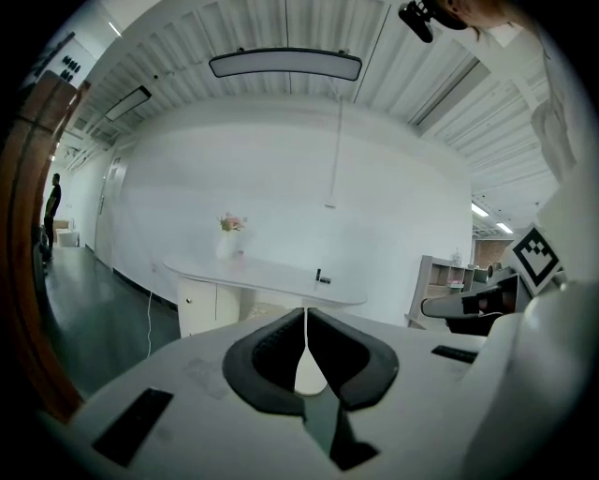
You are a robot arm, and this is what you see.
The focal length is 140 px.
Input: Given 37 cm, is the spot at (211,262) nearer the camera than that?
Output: Nope
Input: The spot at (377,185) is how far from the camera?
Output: It's roughly 112.6 cm from the lens.
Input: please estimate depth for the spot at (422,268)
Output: Roughly 107.0 cm.
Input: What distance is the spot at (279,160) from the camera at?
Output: Depth: 113.2 cm.
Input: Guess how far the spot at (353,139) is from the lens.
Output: Approximately 113.7 cm.
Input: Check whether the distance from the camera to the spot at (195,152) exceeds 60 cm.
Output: Yep
